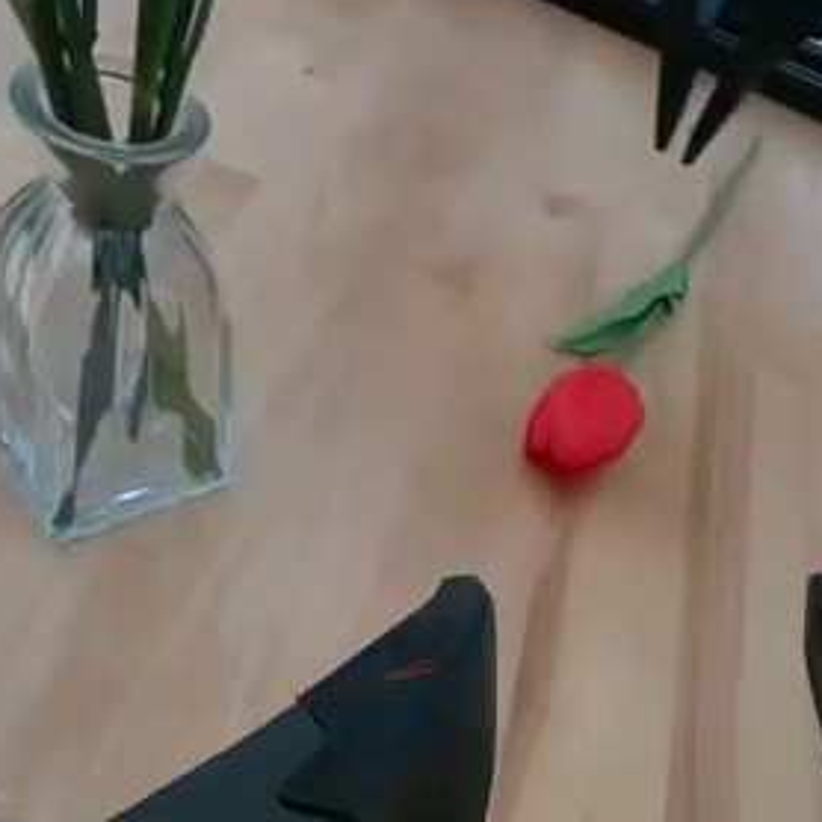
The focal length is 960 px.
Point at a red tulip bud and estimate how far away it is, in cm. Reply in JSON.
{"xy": [586, 415], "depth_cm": 31.3}
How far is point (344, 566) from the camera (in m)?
0.278
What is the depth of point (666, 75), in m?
0.385
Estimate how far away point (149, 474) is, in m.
0.251
